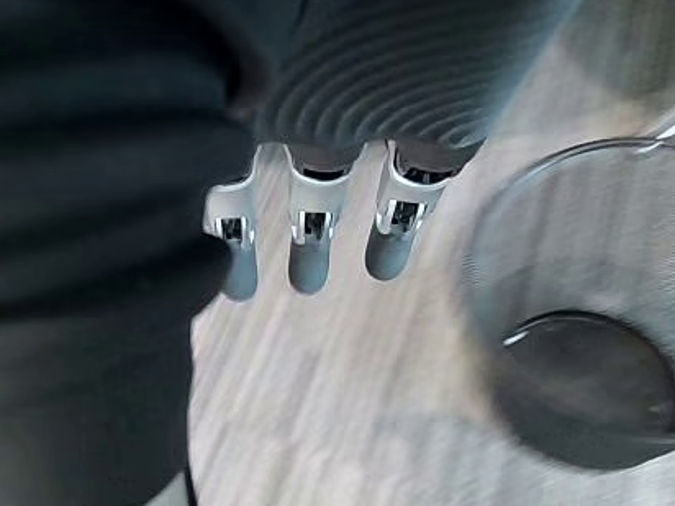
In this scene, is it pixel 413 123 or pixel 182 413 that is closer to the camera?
pixel 182 413

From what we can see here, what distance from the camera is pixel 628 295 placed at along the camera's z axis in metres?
0.564

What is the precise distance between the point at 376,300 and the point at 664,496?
1.129ft

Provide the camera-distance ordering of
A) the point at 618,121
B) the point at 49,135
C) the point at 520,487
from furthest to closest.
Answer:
the point at 618,121 → the point at 520,487 → the point at 49,135

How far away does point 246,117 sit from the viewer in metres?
0.067

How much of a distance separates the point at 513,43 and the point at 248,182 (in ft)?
0.267

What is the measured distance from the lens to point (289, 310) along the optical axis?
0.665 metres

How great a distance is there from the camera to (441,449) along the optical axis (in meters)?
0.529

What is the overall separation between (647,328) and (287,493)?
42.0cm

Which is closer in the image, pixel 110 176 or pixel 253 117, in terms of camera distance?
pixel 110 176

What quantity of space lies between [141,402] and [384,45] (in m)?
0.054

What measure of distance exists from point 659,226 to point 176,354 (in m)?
0.641

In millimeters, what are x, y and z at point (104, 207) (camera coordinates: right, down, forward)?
(-24, -5, 49)

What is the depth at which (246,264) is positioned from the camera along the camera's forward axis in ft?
0.520

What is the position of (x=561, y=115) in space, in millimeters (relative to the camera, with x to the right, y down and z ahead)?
(283, -173, 703)

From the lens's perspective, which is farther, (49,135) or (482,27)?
(482,27)

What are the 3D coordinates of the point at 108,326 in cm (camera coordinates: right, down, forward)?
(-2.5, 0.8, 5.0)

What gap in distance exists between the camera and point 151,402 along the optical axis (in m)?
0.057

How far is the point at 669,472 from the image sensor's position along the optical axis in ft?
1.566

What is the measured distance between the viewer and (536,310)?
582 millimetres

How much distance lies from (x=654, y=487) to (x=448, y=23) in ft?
1.813

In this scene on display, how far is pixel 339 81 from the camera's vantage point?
73 mm

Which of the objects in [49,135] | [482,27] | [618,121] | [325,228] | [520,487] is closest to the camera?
[49,135]
